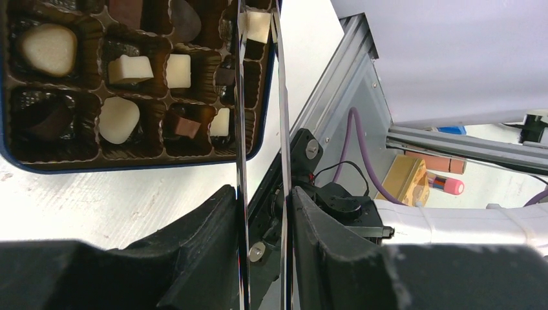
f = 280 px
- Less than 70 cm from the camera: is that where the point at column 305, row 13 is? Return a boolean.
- true
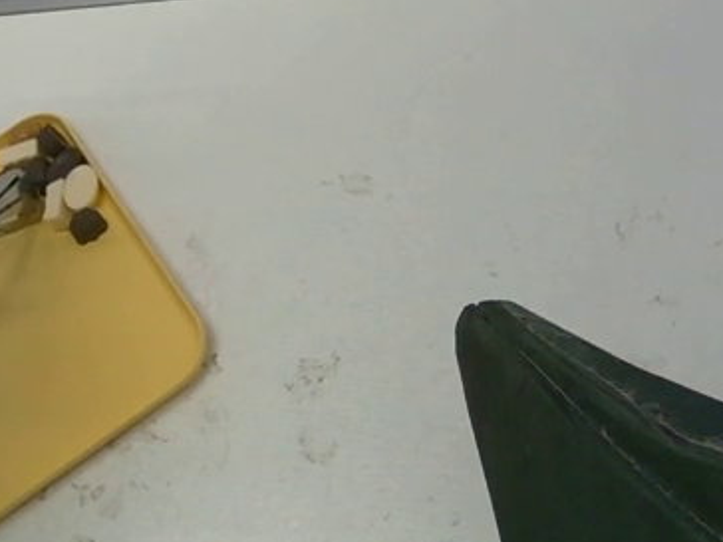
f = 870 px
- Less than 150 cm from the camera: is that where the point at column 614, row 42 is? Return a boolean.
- true
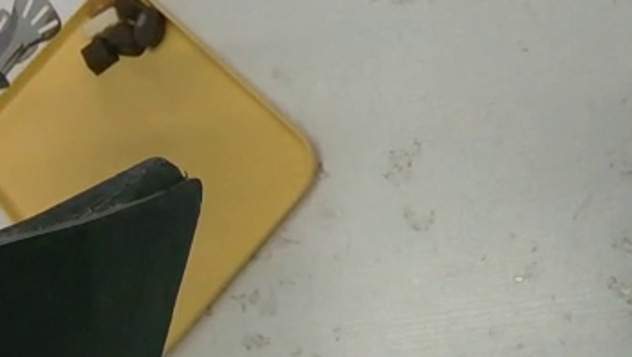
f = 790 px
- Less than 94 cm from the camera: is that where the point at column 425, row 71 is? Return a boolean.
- true
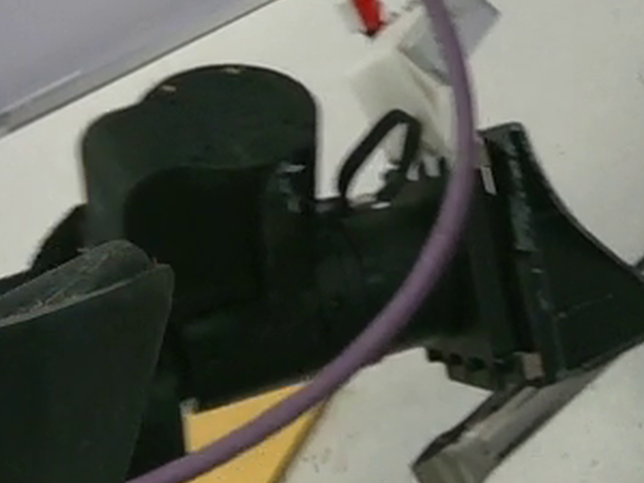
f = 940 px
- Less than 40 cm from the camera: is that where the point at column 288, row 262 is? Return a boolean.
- true
